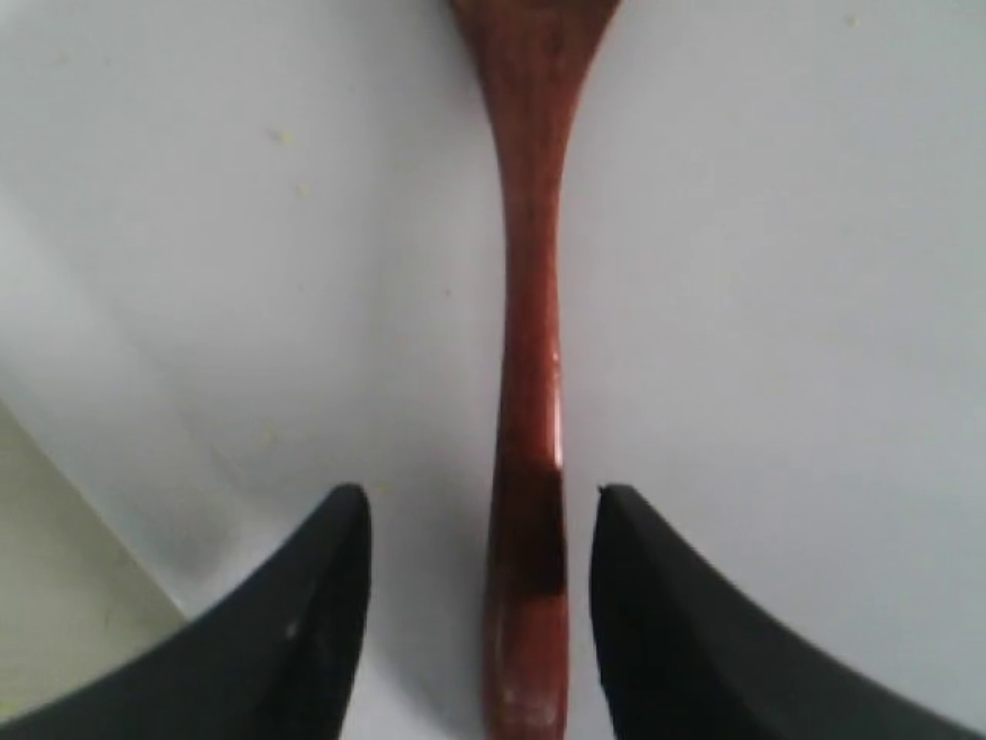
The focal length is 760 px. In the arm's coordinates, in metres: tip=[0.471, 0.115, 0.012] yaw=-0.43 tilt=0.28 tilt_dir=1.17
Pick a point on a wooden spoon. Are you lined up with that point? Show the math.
Wooden spoon: at (532, 47)
Where the gripper would land: (486, 529)
Error right in the image ≈ 0.006 m
Error up in the image ≈ 0.078 m
Image right, in the arm's axes = (cos(yaw), sin(yaw)) = (cos(-0.43), sin(-0.43)) = (0.909, -0.417)
Image up, in the arm's axes = (-sin(yaw), cos(yaw)) = (0.417, 0.909)
Move = error right · image right + error up · image up = 0.006 · (0.909, -0.417) + 0.078 · (0.417, 0.909) = (0.038, 0.068) m
Target = tip + move = (0.471, 0.115) + (0.038, 0.068) = (0.509, 0.183) m
Distance to move = √(0.038² + 0.068²) = 0.078 m
Lined up (within 0.02 m)? 0.078 ≥ 0.02, so no
